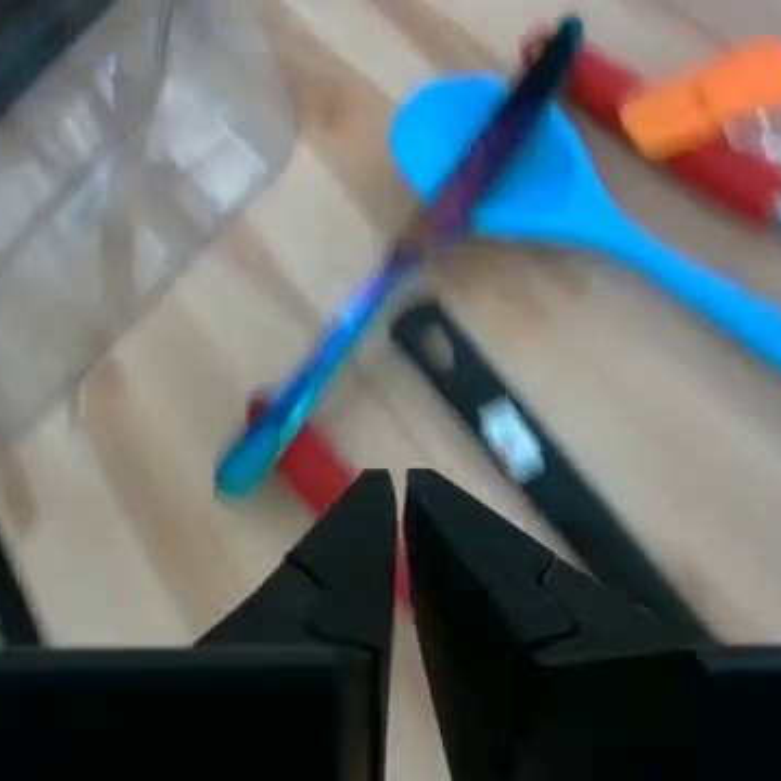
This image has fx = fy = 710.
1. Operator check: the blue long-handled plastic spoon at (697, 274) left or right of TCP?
right
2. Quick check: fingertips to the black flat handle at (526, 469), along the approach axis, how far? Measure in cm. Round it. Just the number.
13
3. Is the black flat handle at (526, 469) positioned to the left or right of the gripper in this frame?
right
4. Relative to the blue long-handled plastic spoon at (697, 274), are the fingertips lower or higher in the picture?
lower
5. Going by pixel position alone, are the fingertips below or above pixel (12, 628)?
above
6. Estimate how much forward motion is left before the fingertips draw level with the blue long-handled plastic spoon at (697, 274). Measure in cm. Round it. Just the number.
14
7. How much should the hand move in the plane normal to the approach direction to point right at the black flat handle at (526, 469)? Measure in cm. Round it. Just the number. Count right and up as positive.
5, -6
